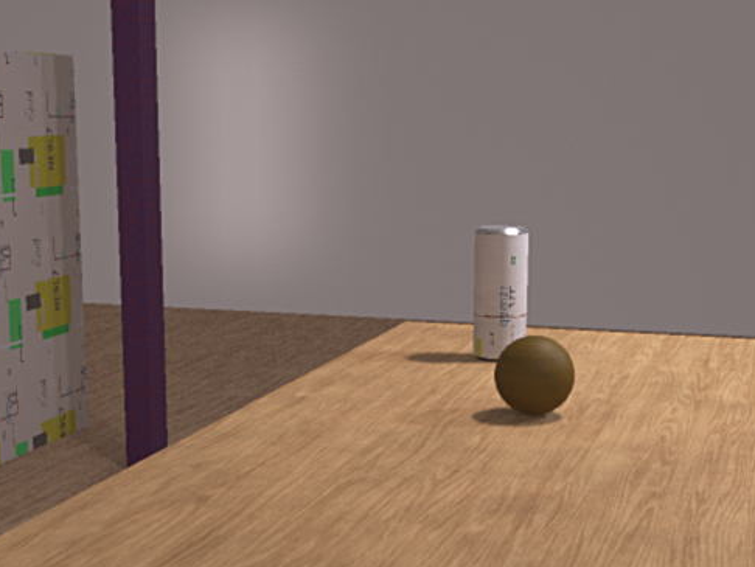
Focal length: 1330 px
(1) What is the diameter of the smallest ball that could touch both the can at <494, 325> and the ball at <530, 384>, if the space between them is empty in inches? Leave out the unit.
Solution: 7.7
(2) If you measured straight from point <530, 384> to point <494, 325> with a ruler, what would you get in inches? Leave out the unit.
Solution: 10.3
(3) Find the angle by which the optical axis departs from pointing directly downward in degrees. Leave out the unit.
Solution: 83
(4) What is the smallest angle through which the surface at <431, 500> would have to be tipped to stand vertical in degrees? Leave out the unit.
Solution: 90
